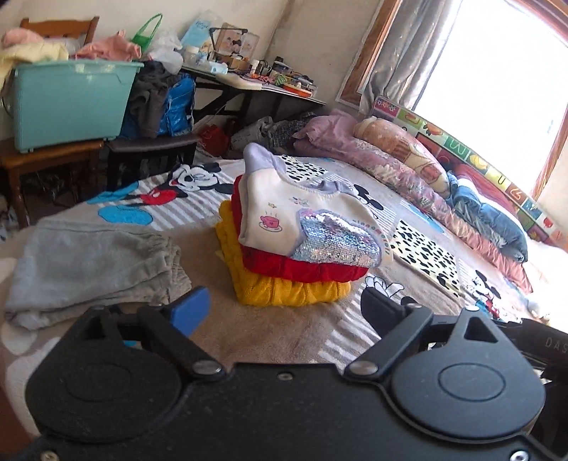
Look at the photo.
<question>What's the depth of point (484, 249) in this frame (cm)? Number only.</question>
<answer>101.0</answer>
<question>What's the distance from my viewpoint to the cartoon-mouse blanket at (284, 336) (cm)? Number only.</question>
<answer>32.9</answer>
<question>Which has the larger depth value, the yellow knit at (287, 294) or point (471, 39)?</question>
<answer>point (471, 39)</answer>
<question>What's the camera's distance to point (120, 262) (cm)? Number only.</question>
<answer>26.3</answer>
